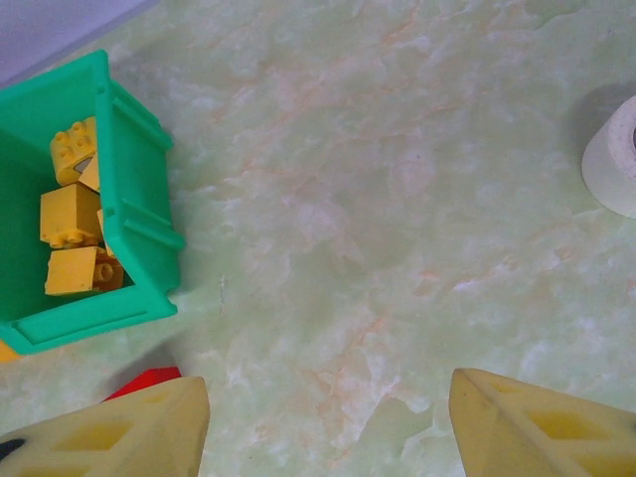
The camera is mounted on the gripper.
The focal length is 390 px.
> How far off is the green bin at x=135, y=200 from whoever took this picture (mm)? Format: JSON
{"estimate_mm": 252}
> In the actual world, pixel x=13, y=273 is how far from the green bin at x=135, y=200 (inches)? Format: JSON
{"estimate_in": 4.2}
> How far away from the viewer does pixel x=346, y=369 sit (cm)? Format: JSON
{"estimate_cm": 24.4}
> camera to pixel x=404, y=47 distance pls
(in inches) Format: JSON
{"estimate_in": 11.7}
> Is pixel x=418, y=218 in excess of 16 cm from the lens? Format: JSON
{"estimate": true}
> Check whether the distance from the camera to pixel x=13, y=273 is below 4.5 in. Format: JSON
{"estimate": false}
